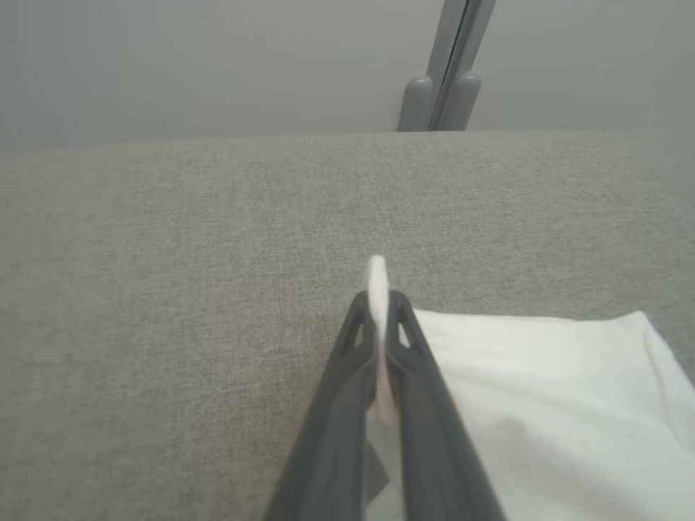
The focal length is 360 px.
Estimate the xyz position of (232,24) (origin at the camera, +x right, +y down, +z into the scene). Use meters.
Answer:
(-0.118, -0.240, 0.365)

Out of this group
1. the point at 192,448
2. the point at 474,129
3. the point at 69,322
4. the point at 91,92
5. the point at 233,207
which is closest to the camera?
the point at 192,448

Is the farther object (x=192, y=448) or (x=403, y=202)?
(x=403, y=202)

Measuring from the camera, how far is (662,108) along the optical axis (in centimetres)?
55.0

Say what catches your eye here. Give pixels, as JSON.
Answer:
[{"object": "white sleeve", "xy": [539, 391]}]

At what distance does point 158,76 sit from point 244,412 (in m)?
0.413

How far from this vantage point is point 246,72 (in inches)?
16.23

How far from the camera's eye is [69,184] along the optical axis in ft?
0.586

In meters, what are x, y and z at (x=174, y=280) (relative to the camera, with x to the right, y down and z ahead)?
(-0.067, 0.008, 0.147)

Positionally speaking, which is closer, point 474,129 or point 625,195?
point 625,195

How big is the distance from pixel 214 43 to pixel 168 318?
0.355 m

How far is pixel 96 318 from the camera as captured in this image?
0.136 metres

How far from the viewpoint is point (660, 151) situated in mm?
238

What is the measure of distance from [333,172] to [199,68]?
0.305 meters

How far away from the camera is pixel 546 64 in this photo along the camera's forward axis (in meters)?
0.466

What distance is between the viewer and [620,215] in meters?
0.187

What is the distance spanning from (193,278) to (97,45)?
35.9 centimetres

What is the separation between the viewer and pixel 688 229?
18.4 centimetres
